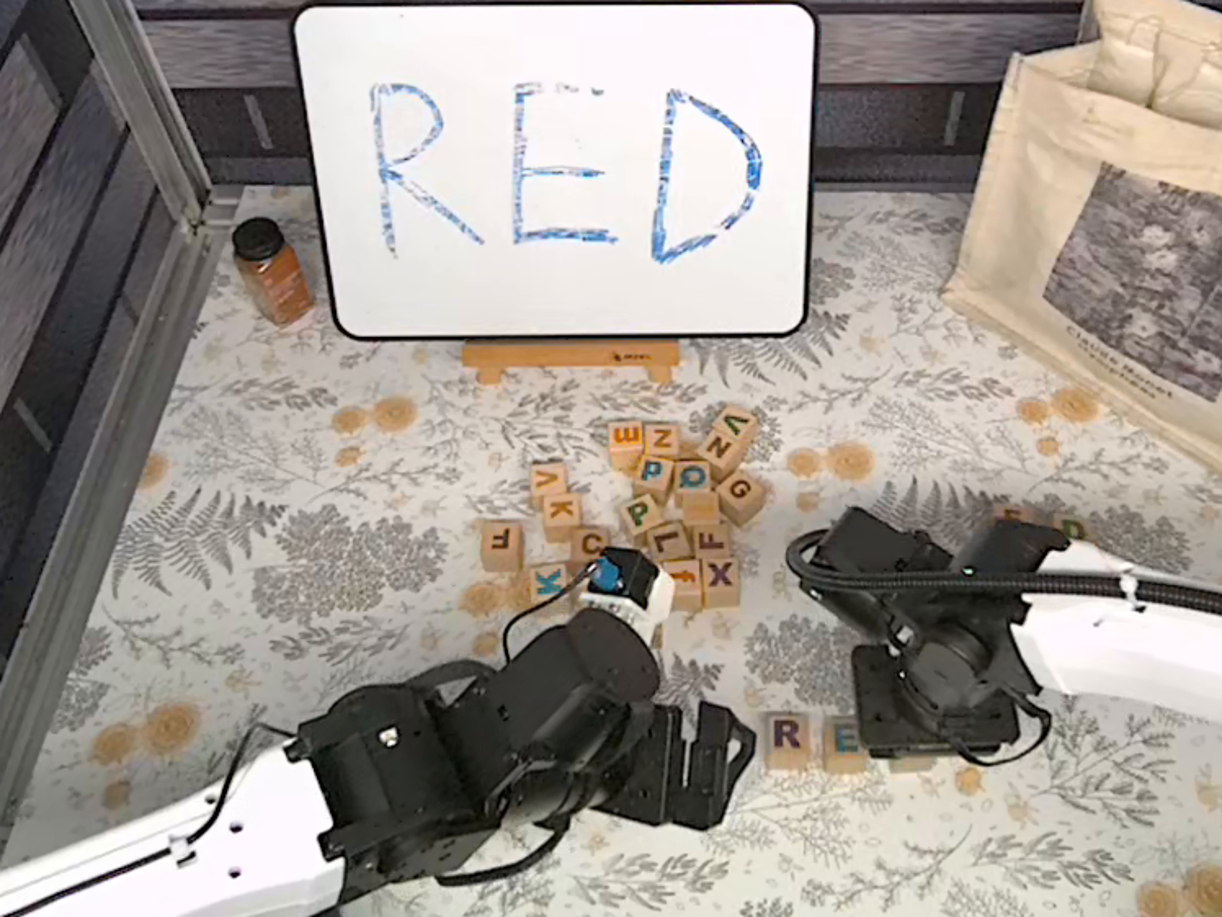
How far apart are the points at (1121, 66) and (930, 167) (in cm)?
28.9
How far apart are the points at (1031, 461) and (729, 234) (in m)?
0.331
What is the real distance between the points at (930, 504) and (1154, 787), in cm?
26.9
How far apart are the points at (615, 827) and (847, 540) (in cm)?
31.1
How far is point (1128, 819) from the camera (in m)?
0.844
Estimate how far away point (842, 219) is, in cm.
121.6
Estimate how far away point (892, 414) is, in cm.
106.2
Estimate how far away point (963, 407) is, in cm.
107.4
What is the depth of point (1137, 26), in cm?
97.8
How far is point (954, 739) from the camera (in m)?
0.724
